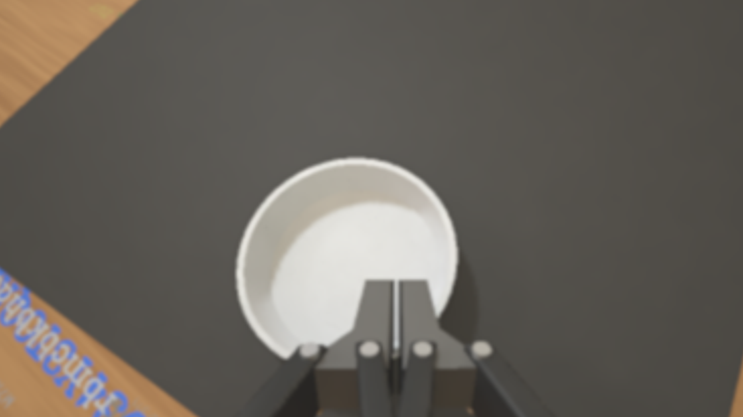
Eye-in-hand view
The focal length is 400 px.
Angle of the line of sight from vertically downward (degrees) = 27
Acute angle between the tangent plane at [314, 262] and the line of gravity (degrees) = 90
